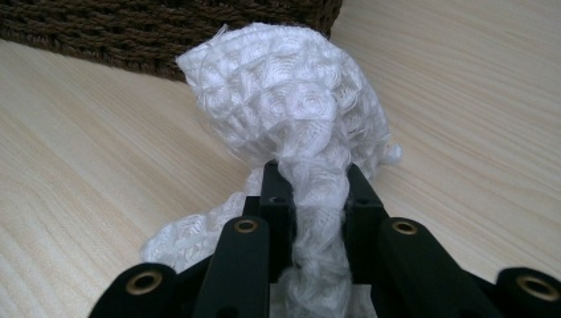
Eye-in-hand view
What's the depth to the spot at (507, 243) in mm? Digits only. 155
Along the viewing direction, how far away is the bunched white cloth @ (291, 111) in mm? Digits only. 86
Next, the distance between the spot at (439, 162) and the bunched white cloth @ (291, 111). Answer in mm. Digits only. 137
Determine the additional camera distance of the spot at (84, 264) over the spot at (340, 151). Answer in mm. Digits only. 48
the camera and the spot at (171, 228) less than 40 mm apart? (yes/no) No.
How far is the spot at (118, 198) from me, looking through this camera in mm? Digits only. 154
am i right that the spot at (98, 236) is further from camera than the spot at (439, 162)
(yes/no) No.
